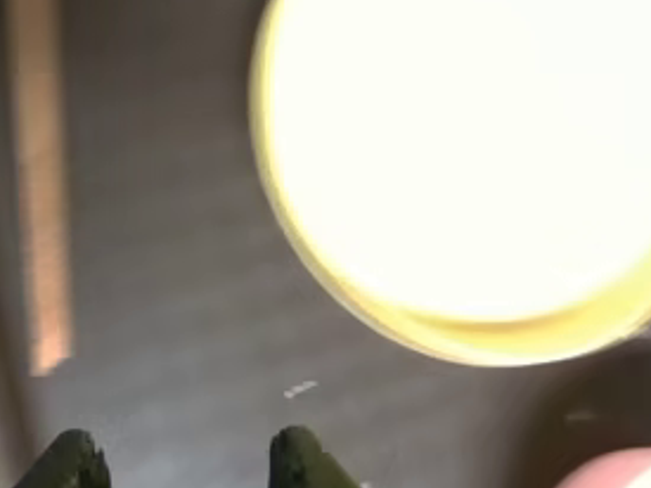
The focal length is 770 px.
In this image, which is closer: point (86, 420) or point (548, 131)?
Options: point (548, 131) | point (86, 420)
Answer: point (86, 420)
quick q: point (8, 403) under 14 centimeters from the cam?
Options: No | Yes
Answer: No
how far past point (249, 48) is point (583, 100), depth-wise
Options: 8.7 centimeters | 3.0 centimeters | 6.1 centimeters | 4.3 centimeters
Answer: 4.3 centimeters
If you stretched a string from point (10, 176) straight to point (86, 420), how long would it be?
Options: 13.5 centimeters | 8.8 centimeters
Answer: 8.8 centimeters
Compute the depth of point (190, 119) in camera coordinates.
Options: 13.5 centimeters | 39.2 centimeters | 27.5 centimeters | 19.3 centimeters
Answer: 27.5 centimeters
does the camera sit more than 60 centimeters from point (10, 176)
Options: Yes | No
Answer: No
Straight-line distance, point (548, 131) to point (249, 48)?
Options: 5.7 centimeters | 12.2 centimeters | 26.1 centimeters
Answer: 12.2 centimeters
